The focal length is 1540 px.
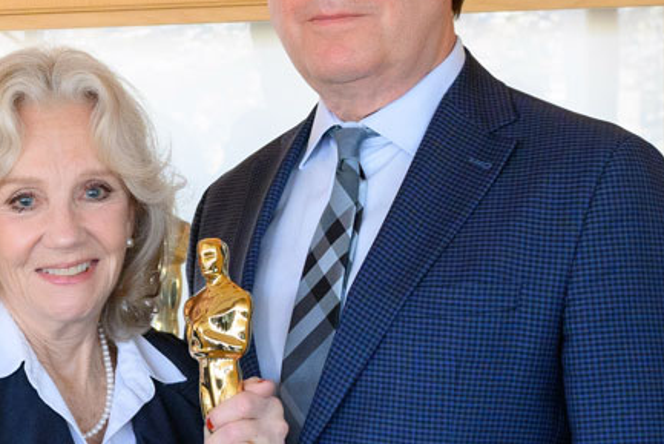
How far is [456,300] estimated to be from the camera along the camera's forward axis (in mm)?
1519

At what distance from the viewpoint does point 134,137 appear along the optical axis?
1686mm

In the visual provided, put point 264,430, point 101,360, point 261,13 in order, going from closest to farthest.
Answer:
point 264,430 → point 101,360 → point 261,13

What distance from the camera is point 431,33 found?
1.70 meters

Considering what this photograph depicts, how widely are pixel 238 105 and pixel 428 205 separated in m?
1.84

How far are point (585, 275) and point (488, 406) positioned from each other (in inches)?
6.2

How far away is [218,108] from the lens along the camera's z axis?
338 cm

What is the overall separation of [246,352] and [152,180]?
0.22m

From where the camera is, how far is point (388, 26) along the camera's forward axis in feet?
5.45

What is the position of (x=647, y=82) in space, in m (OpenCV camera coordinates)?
(0.64, -0.28, 3.20)

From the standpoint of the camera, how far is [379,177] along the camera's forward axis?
1700 millimetres

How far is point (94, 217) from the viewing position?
167cm

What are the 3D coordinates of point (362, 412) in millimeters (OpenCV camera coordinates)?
(30, 188, 1527)

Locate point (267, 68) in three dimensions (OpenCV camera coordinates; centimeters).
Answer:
(-14, -33, 337)

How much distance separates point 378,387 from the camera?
60.1 inches

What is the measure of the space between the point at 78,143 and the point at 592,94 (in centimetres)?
181

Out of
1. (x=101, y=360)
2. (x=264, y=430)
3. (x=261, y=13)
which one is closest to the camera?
(x=264, y=430)

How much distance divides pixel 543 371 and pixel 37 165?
1.90 feet

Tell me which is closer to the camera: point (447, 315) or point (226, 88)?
point (447, 315)

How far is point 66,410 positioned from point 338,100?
0.46 metres

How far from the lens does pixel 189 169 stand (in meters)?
3.42

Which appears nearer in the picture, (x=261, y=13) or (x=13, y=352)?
(x=13, y=352)

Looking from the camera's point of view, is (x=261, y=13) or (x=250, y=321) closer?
(x=250, y=321)
